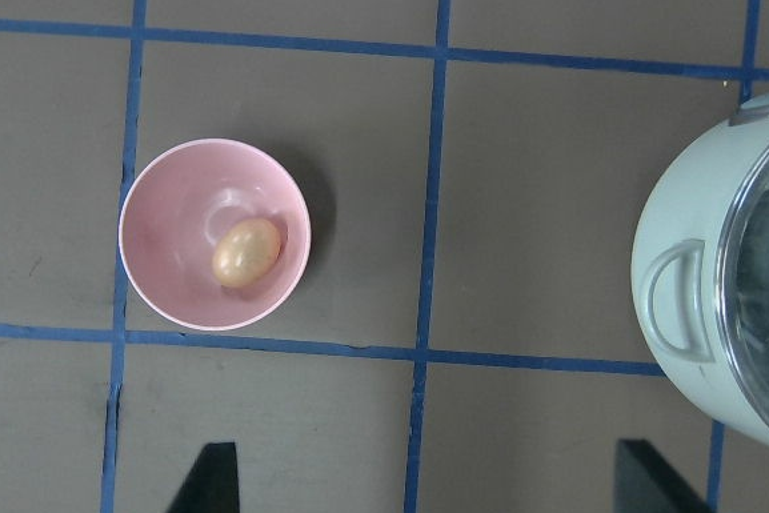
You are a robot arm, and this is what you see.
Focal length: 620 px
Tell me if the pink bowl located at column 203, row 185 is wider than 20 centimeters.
no
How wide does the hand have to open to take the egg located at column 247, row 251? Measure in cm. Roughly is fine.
4
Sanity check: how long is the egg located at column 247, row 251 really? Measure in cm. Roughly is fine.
6
